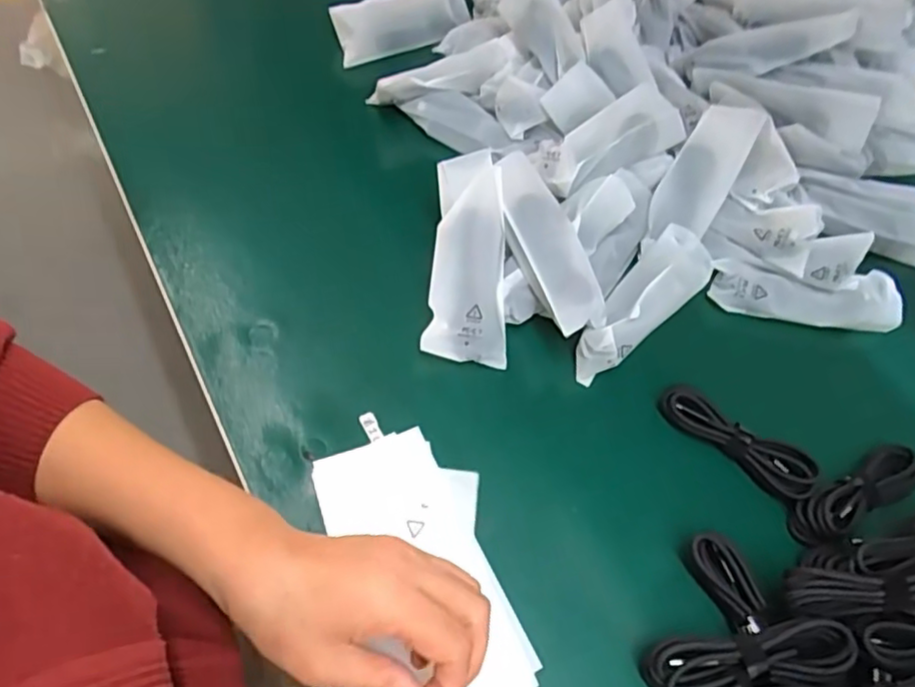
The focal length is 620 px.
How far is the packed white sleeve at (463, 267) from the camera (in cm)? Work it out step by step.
Endpoints: (489, 167), (487, 366)
Real size: about 14.4 cm
Apparent size = sqrt((489 - 487)^2 + (366 - 167)^2) = 199 px
Depth = focal length * real size / apparent size = 620 * 14.4 / 199 = 44.9 cm
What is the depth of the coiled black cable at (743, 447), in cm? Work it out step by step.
Endpoints: (660, 395), (813, 489)
Real size: about 12.2 cm
Apparent size = sqrt((813 - 660)^2 + (489 - 395)^2) = 180 px
Depth = focal length * real size / apparent size = 620 * 12.2 / 180 = 42.0 cm
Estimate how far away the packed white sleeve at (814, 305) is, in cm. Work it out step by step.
Endpoints: (707, 294), (902, 303)
Real size: about 15.5 cm
Apparent size = sqrt((902 - 707)^2 + (303 - 294)^2) = 195 px
Depth = focal length * real size / apparent size = 620 * 15.5 / 195 = 49.3 cm
